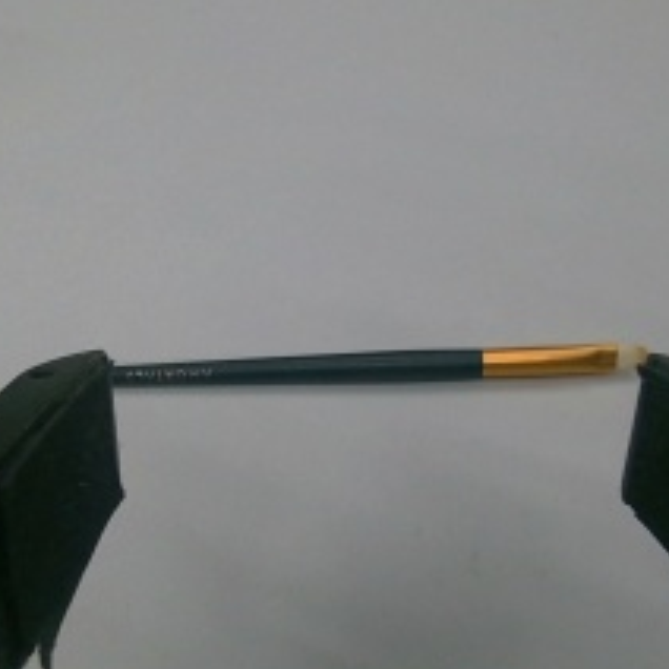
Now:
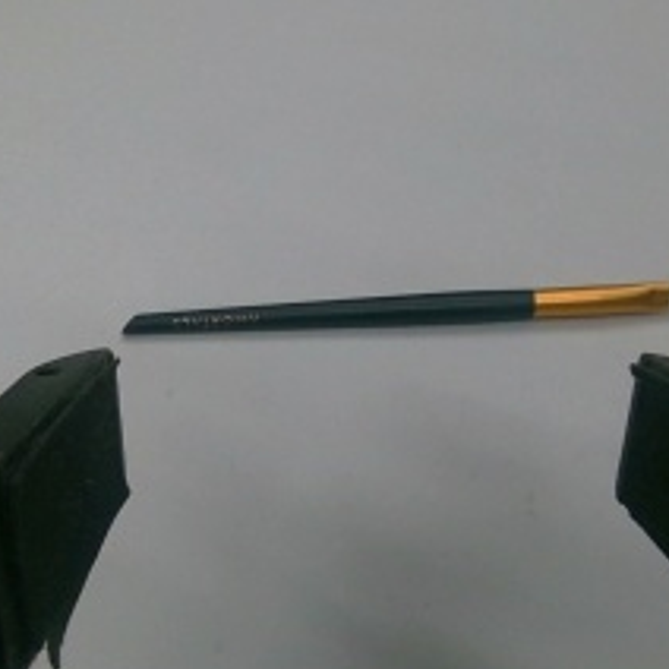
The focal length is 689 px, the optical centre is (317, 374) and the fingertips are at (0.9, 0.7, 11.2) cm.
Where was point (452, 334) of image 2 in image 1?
[403, 392]
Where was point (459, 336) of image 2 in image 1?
[410, 394]
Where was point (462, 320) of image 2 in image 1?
[413, 378]
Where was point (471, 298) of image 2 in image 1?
[423, 356]
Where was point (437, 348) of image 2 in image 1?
[387, 406]
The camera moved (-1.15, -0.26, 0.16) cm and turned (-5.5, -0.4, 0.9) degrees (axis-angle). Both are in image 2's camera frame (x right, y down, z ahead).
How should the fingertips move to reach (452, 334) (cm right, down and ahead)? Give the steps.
Same point in image 1: (403, 392)
Lens distortion: small
Without the rotation = (403, 392) rotated by (5.5, 0.4, -0.9) degrees = (408, 324)
Disparity in x = 408 − 452 = -44 px
Pixels from centre = 408 − 317 = 91 px
Depth = (focal length × move right − pixels from centre × move ahead) / disparity = (689 × (-1.15) − 91 × 0.16) / (-44) = (-792.35 − 14.56) / (-44) = -806.91 / (-44) = 18.3 cm
Right of the camera = (x − centre x) × depth / focal length = (452 − 317) × 18.3 / 689 = 3.6 cm
Down from the camera = (y − centre y) × depth / focal length = (334 − 374) × 18.3 / 689 = -1.1 cm
Offset = (right, down, depth) − fingertips = (3.6, -1.1, 18.3) − (0.9, 0.7, 11.2) = (2.7, -1.8, 7.1) cm
Between the fingers? no
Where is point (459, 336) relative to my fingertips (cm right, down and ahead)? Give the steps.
Same point in image 1: (410, 394)
Lens distortion: small
Without the rotation = (410, 394) rotated by (5.5, 0.4, -0.9) degrees = (415, 326)
Disparity in x = 415 − 459 = -44 px
Pixels from centre = 415 − 317 = 98 px
Depth = (focal length × move right − pixels from centre × move ahead) / disparity = (689 × (-1.15) − 98 × 0.16) / (-44) = (-792.35 − 15.68) / (-44) = -808.03 / (-44) = 18.4 cm
Right of the camera = (x − centre x) × depth / focal length = (459 − 317) × 18.4 / 689 = 3.8 cm
Down from the camera = (y − centre y) × depth / focal length = (336 − 374) × 18.4 / 689 = -1.0 cm
Offset = (right, down, depth) − fingertips = (3.8, -1.0, 18.4) − (0.9, 0.7, 11.2) = (2.9, -1.7, 7.2) cm
Between the fingers? no
